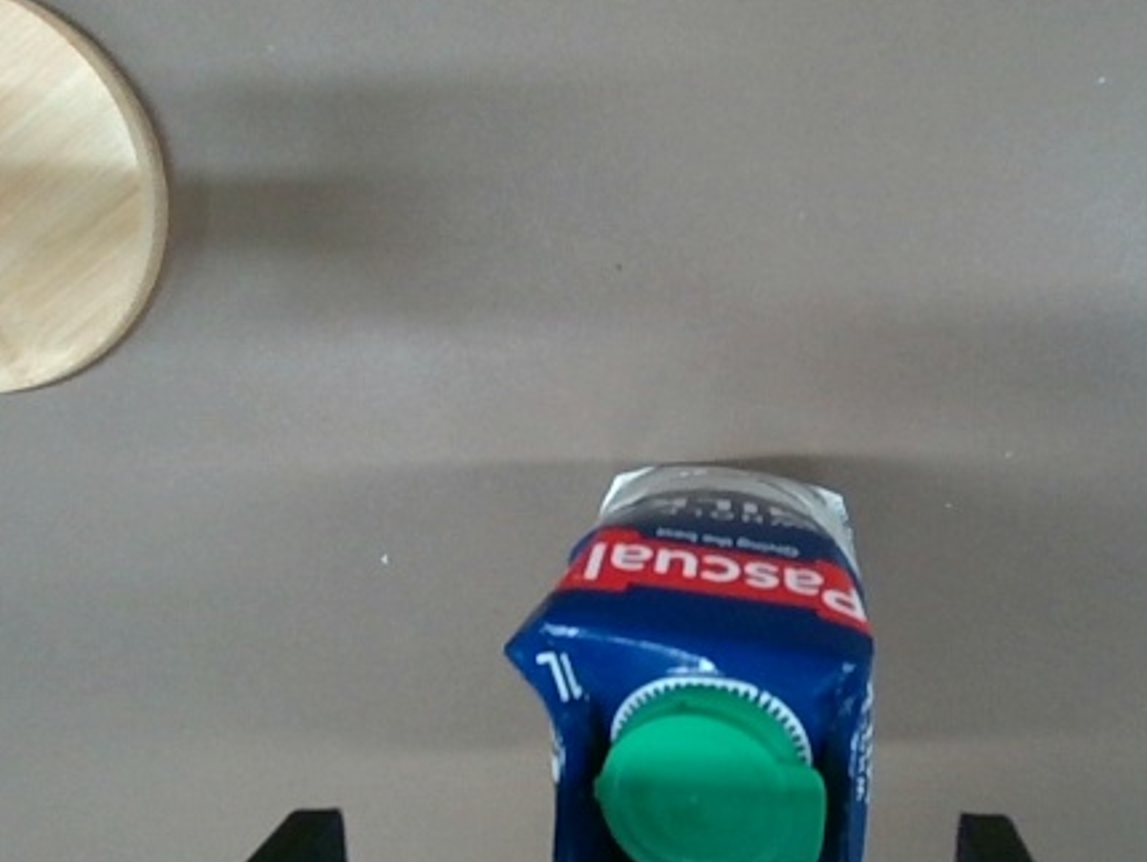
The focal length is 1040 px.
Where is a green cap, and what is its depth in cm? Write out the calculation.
Pixel: (710, 793)
Opposite edges: (596, 788), (822, 788)
Size in the image = 822 - 596 = 226 px
Actual size ≈ 3.4 cm
Distance from the camera = focal length · actual size / size in the image = 1040 · 3.4 / 226 = 15.6 cm
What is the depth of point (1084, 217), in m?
0.33
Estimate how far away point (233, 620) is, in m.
0.35
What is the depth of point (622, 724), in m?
0.16
